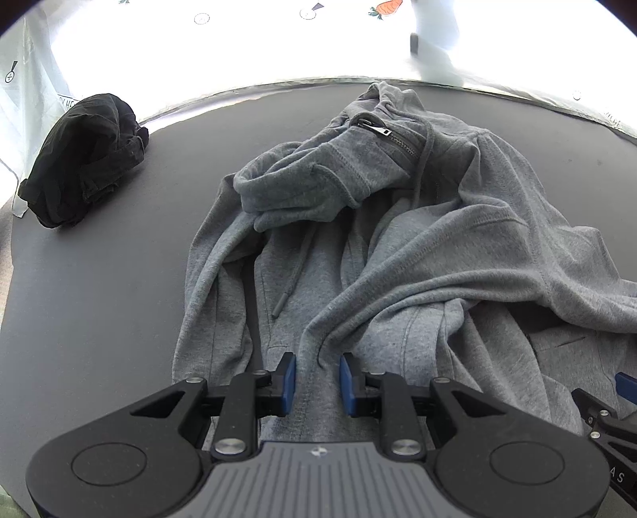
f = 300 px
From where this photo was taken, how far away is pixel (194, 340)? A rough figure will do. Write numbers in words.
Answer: twenty centimetres
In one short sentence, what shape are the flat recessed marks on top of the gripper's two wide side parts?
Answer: They are round.
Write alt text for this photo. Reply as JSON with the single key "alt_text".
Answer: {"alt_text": "A gripper's view of a crumpled grey garment with a zip on a grey surface, with a bundle of black fabric nearby."}
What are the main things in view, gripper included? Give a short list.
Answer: Grey hooded garment, black bundled fabric, grey surface, white patterned sheet, black gripper
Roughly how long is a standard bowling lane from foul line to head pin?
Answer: About 60 feet (18 metres)
